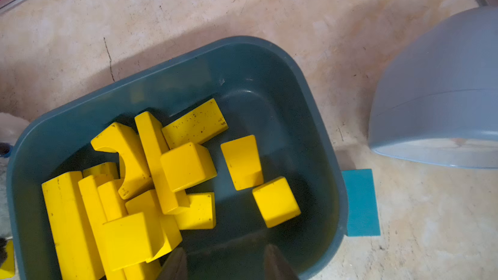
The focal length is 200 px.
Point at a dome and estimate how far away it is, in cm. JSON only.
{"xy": [444, 97], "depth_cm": 11.1}
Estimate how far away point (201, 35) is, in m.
0.226
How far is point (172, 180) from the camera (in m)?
0.152
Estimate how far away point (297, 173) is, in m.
0.189
